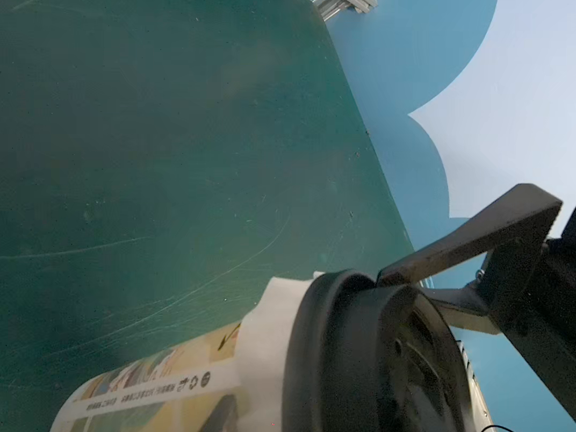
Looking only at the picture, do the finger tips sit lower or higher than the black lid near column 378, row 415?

higher

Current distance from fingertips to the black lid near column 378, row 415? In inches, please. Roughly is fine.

1 in

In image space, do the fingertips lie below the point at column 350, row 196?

yes

